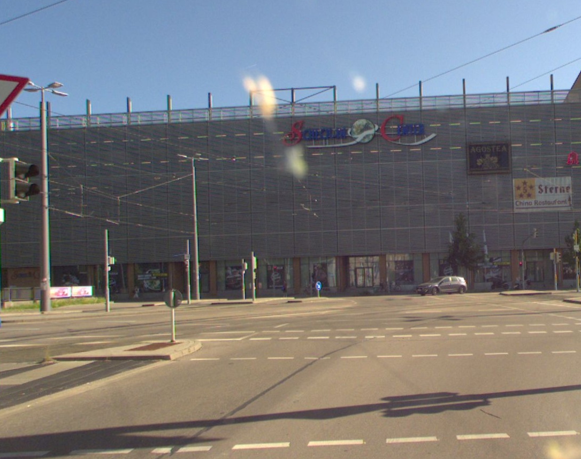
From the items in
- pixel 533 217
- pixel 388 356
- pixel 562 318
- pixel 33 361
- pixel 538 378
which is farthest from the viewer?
pixel 533 217

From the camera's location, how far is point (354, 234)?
209 ft

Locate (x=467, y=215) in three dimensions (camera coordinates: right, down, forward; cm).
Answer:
(2117, -188, 5955)

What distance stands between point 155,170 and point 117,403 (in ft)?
222

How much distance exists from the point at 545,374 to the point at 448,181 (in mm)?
70181

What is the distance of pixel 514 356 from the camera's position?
871 centimetres

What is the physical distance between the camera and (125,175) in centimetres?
7388

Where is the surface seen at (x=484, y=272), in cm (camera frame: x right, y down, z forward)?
(2313, 489, 5863)

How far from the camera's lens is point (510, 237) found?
57.4 meters

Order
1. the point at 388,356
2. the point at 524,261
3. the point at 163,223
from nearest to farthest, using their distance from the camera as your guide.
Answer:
the point at 388,356, the point at 524,261, the point at 163,223

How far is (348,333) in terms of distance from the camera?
13584 mm

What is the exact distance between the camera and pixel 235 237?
6904cm

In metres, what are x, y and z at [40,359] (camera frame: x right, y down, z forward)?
(-4.58, 2.52, 11.58)

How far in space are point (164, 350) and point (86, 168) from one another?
68.9m

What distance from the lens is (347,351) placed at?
34.2 ft

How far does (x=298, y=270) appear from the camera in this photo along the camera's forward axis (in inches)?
2605

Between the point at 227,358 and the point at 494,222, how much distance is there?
178 ft

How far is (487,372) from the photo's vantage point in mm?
7476

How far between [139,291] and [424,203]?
37.8 metres

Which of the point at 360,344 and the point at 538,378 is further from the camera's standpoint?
the point at 360,344

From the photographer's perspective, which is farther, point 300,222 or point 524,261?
point 300,222

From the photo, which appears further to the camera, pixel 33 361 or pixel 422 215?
pixel 422 215

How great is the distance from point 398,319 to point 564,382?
34.4ft
